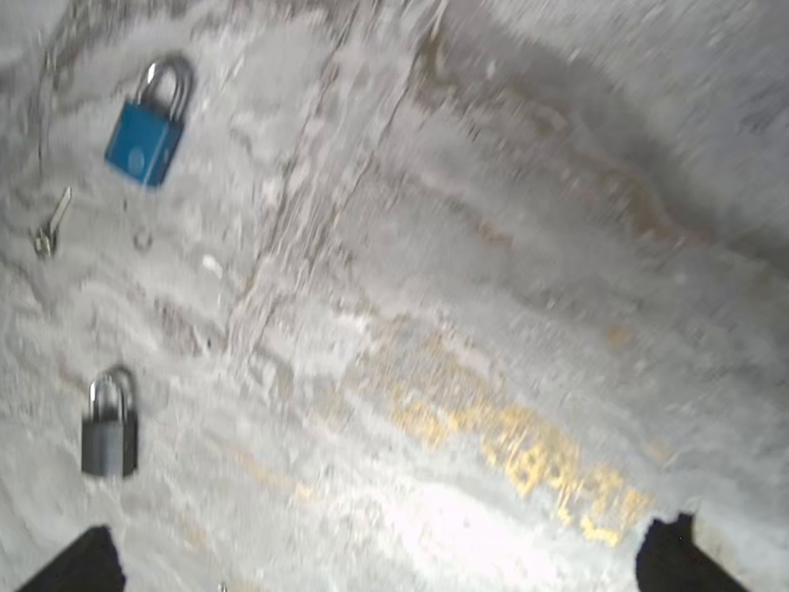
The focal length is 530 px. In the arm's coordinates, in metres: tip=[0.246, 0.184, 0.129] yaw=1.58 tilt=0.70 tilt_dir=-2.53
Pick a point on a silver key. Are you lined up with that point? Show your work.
Silver key: pixel (46, 240)
Going straight down, the gripper lands at: (509, 424)
Gap right in the image ≈ -0.276 m
Gap up in the image ≈ 0.082 m
Image right, in the arm's axes = (cos(yaw), sin(yaw)) = (cos(1.58), sin(1.58)) = (-0.009, 1.000)
Image up, in the arm's axes = (-sin(yaw), cos(yaw)) = (-1.000, -0.009)
Move = gap right × image right + gap up × image up = -0.276 × (-0.009, 1.000) + 0.082 × (-1.000, -0.009) = (-0.080, -0.277) m
Goal = tip + move = (0.246, 0.184) + (-0.080, -0.277) = (0.166, -0.093) m
Distance to move = √((-0.080)² + (-0.277)²) = 0.288 m
Lined up (within 0.02 m)? 0.288 ≥ 0.02, so no
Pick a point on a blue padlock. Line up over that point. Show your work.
Blue padlock: pixel (151, 121)
Going straight down, the gripper lands at: (509, 424)
Gap right in the image ≈ -0.176 m
Gap up in the image ≈ 0.132 m
Image right, in the arm's axes = (cos(yaw), sin(yaw)) = (cos(1.58), sin(1.58)) = (-0.009, 1.000)
Image up, in the arm's axes = (-sin(yaw), cos(yaw)) = (-1.000, -0.009)
Move = gap right × image right + gap up × image up = -0.176 × (-0.009, 1.000) + 0.132 × (-1.000, -0.009) = (-0.130, -0.177) m
Goal = tip + move = (0.246, 0.184) + (-0.130, -0.177) = (0.116, 0.007) m
Distance to move = √((-0.130)² + (-0.177)²) = 0.220 m
Lined up before the move (within 0.02 m)? 0.220 ≥ 0.02, so no
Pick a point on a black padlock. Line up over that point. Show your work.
Black padlock: pixel (109, 428)
Going straight down, the gripper lands at: (509, 424)
Gap right in the image ≈ -0.206 m
Gap up in the image ≈ -0.016 m
Image right, in the arm's axes = (cos(yaw), sin(yaw)) = (cos(1.58), sin(1.58)) = (-0.009, 1.000)
Image up, in the arm's axes = (-sin(yaw), cos(yaw)) = (-1.000, -0.009)
Move = gap right × image right + gap up × image up = -0.206 × (-0.009, 1.000) + (-0.016) × (-1.000, -0.009) = (0.018, -0.206) m
Goal = tip + move = (0.246, 0.184) + (0.018, -0.206) = (0.264, -0.022) m
Distance to move = √(0.018² + (-0.206)²) = 0.207 m
Lined up before the move (within 0.02 m)? 0.207 ≥ 0.02, so no
